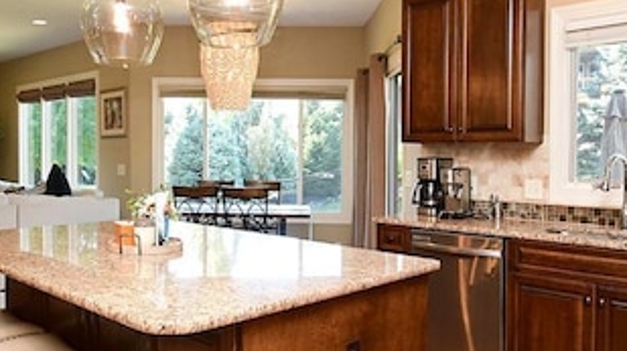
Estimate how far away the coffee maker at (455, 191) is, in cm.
385.0
